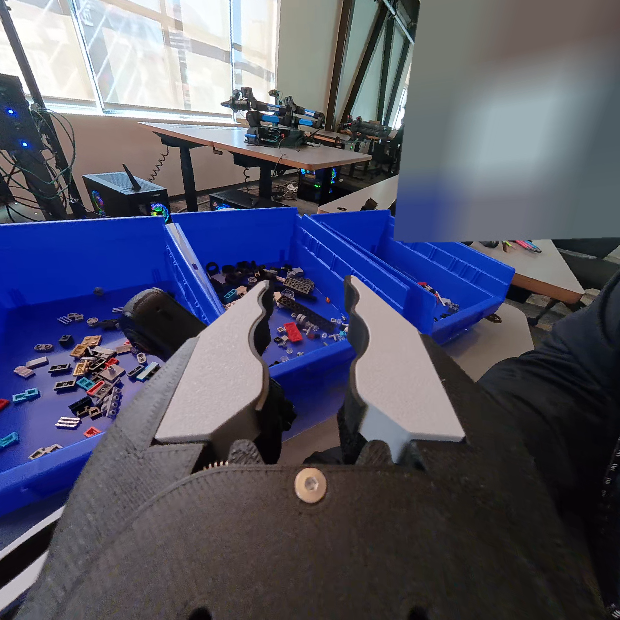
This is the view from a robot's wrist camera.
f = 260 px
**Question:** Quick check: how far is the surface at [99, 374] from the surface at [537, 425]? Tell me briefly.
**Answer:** The distance is about 16.6 in.

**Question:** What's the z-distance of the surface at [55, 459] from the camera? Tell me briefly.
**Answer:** The camera is 6.7 in from the surface at [55, 459].

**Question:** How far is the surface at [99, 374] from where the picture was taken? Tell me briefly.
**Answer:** Looks like 10.8 in.

